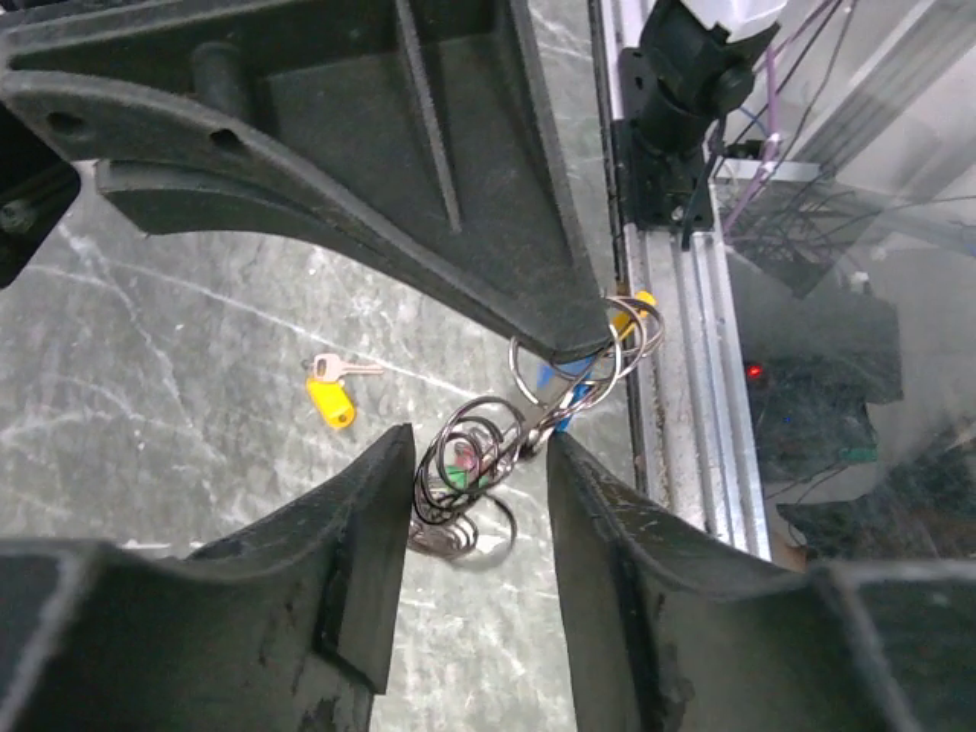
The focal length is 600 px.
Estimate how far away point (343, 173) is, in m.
0.121
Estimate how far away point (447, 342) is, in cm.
47.3
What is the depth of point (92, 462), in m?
0.419
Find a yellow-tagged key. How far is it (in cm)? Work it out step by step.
Pixel: (330, 397)
Opposite edges: (318, 380), (348, 426)
Size in pixels = √((348 − 318)² + (426 − 380)²) = 55 px
Real size ≈ 4.2 cm
Depth = focal length × real size ÷ size in pixels = 600 × 4.2 ÷ 55 = 45.8 cm
